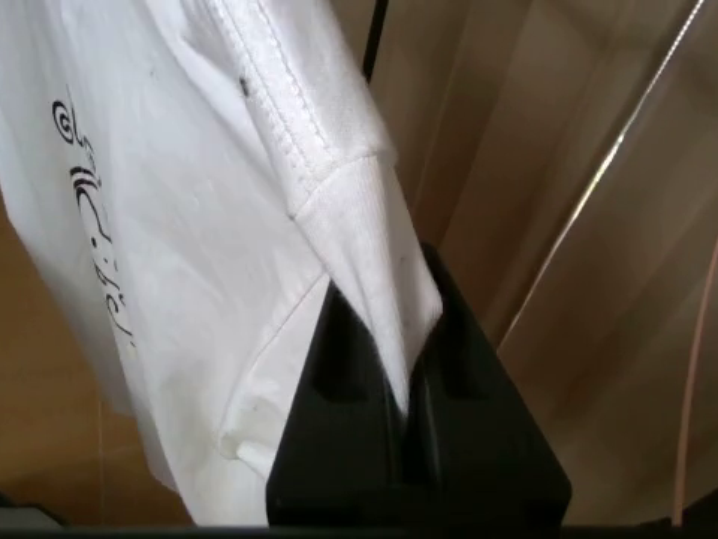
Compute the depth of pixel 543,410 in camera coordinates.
92.5 centimetres.
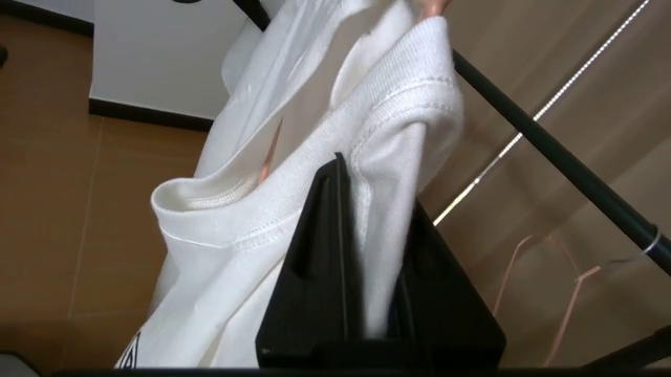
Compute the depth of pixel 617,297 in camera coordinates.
53.2 centimetres.
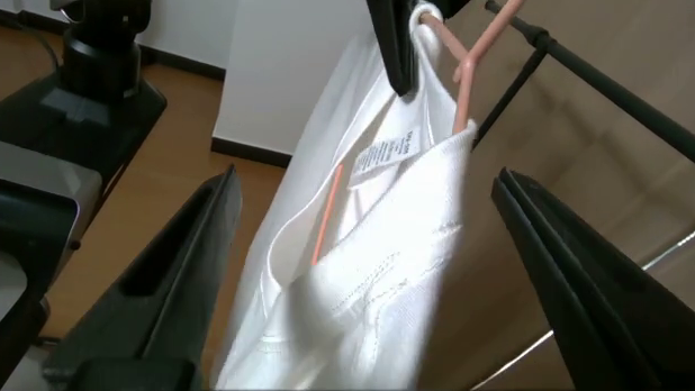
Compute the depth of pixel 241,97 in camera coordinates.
173.1 centimetres.
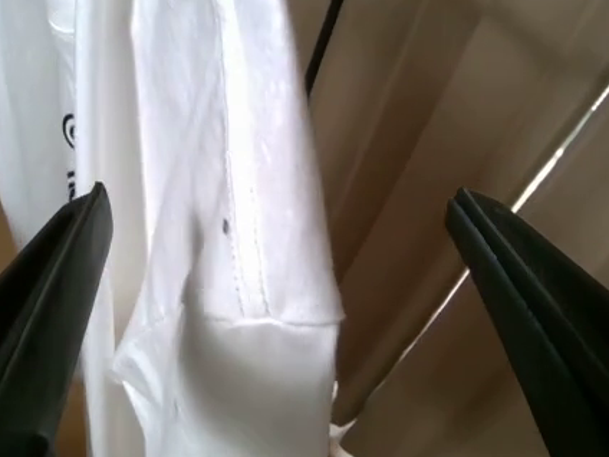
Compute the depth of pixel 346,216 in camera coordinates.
120.1 centimetres.
